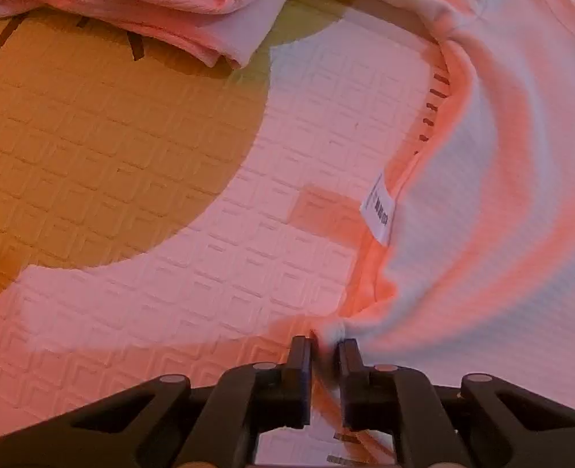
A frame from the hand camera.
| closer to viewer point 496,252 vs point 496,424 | point 496,424 |
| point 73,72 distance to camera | 17.5 cm |
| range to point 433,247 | 17.3 cm |
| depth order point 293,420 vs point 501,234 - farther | point 501,234 |
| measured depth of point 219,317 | 16.2 cm |
